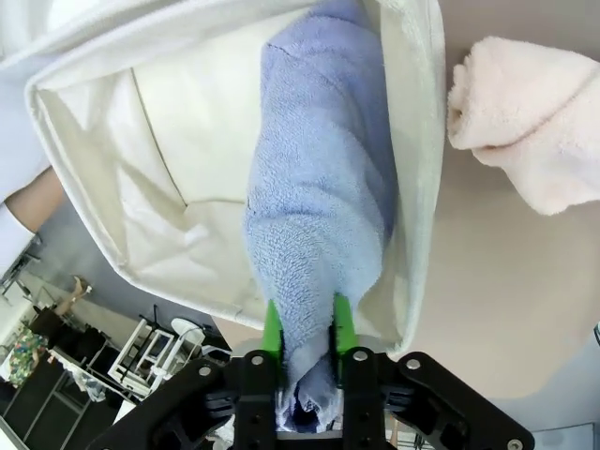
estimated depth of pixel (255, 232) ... 15 centimeters.
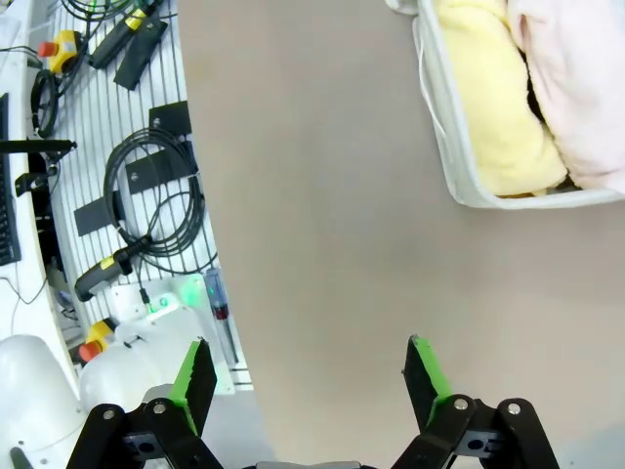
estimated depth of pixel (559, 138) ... 23 centimeters.
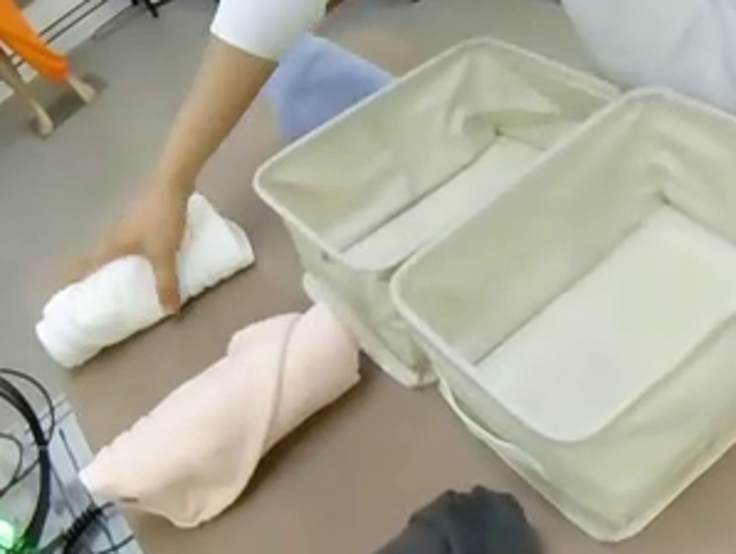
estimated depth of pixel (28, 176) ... 351 centimeters.
